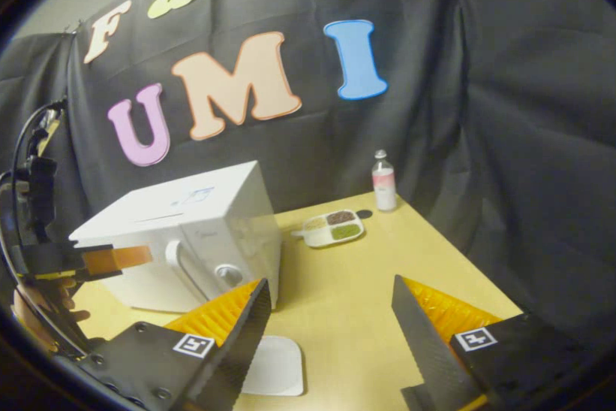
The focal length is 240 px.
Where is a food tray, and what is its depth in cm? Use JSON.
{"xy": [333, 228], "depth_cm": 63.3}
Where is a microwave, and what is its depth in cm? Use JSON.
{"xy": [184, 237], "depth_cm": 30.1}
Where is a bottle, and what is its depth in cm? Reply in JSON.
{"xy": [383, 181], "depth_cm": 62.0}
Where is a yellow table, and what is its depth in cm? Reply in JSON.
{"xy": [364, 304], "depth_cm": 37.4}
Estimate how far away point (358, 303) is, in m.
0.381
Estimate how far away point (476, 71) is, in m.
0.611
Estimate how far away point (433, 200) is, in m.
0.847
